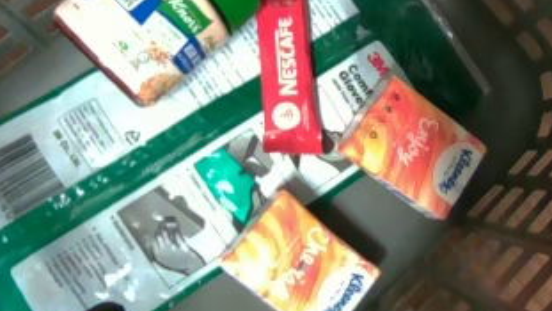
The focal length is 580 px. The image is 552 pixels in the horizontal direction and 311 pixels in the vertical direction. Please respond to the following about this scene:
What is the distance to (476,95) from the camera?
35.4cm

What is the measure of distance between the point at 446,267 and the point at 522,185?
0.07 m

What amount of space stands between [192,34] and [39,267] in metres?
0.15

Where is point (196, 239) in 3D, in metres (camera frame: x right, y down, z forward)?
(-0.043, 0.046, 0.335)

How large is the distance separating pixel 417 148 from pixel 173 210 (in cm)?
14.1

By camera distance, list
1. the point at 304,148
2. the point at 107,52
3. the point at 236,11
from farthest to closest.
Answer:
1. the point at 304,148
2. the point at 236,11
3. the point at 107,52

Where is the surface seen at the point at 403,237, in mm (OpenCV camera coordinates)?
(78, 49, 343)

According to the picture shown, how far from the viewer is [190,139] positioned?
0.34 meters

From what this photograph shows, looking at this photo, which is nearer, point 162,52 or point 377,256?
point 162,52

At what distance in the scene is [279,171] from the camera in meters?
0.34

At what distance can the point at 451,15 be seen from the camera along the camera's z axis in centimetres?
35.8

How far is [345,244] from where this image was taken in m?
0.32

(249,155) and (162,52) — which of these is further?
(249,155)

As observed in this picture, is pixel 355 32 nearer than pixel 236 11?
No

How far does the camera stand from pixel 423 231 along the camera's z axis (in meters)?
0.34

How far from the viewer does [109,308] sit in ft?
0.32

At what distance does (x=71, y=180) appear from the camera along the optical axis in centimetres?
33.3

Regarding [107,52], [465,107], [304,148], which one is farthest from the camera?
[465,107]

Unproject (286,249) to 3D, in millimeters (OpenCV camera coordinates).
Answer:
(7, 50, 311)

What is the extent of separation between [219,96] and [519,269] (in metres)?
0.19

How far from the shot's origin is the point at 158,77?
29.6 cm

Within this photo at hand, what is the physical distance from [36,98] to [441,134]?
0.23 metres

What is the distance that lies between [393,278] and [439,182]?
0.207 ft
